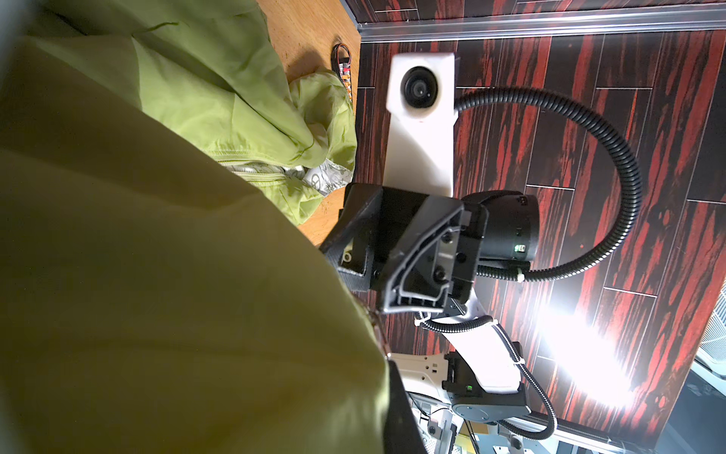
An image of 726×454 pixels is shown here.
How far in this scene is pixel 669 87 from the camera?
57.8cm

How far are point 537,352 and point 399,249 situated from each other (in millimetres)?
835

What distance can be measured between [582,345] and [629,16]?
75.9 cm

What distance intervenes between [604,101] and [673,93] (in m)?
0.129

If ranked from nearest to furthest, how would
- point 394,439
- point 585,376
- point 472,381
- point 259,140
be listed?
point 394,439 → point 259,140 → point 472,381 → point 585,376

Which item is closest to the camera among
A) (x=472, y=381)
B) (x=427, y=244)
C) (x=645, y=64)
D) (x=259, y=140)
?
(x=427, y=244)

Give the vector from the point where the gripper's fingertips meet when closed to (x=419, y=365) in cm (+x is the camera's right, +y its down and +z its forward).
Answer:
(8.6, 18.5, 38.9)

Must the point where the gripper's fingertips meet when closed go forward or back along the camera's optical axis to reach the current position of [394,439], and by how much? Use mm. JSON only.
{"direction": "back", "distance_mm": 32}

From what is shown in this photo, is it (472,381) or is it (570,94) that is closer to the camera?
(472,381)

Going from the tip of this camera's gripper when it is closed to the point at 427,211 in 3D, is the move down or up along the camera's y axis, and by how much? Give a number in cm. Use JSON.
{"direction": "up", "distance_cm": 6.2}

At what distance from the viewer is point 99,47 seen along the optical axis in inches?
6.70

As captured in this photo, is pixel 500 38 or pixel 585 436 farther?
pixel 585 436

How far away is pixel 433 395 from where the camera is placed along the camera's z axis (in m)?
0.465

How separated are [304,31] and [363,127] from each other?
338 millimetres

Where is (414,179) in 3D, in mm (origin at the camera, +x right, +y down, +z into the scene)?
(27, -33, 175)

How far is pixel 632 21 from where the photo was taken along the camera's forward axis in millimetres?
568

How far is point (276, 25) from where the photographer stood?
0.387m

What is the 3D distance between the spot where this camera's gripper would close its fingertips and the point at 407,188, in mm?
119

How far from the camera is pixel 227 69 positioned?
0.250 metres

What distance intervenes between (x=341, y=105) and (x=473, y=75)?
1.383ft

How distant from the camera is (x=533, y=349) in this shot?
74.7 centimetres

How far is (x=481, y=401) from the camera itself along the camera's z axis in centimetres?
40.7

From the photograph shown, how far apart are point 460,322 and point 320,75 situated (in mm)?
438

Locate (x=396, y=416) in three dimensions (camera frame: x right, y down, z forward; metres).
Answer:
(0.006, 0.047, 0.069)

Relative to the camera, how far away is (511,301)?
74.6 cm

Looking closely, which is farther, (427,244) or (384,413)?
(427,244)

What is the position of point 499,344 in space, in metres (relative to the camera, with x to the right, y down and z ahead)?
(0.169, 0.142, 0.346)
